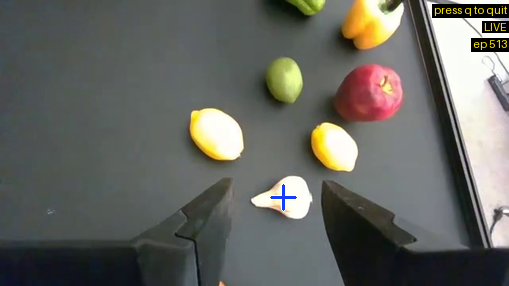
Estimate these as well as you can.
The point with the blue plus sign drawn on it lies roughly 185 millimetres from the fingertips.
